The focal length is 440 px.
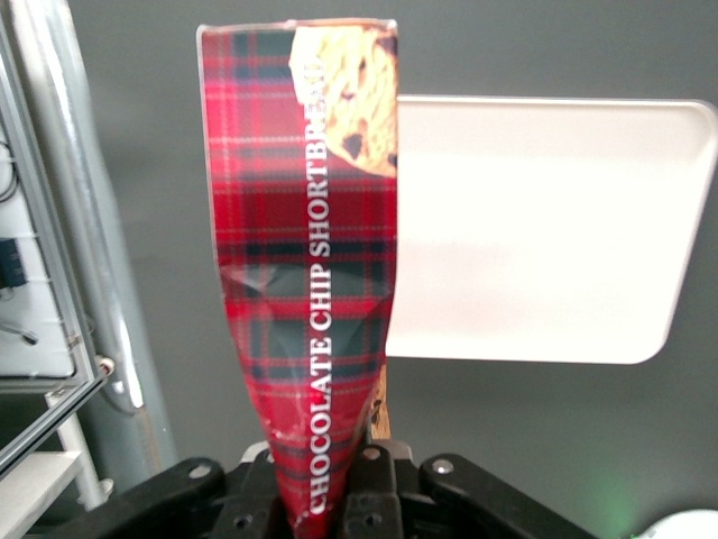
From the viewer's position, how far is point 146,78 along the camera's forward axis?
414 mm

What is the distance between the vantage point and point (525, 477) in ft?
1.816

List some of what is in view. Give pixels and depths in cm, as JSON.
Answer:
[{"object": "red cookie box", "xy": [309, 271], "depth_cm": 8.2}]

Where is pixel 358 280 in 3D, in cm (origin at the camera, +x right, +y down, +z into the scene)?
(-0.1, 0.1, 8.3)

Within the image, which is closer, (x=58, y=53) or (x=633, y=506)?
(x=58, y=53)

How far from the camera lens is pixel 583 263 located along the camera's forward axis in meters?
0.449

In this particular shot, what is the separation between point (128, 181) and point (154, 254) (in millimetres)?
80

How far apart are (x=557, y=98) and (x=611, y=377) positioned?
0.317m

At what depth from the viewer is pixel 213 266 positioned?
0.478 m

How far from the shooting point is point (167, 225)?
1.519 ft

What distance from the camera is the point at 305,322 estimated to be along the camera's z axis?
0.082 metres

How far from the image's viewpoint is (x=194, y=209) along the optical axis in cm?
45.4

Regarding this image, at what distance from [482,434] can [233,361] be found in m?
0.316

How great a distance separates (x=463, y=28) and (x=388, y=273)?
380 millimetres

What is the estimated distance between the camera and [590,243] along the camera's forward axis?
44.1 cm

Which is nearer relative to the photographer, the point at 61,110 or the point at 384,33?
the point at 384,33

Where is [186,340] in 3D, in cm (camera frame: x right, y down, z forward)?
(-20.7, 7.7, 51.2)

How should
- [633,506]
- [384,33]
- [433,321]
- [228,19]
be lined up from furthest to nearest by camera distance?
[633,506], [433,321], [228,19], [384,33]
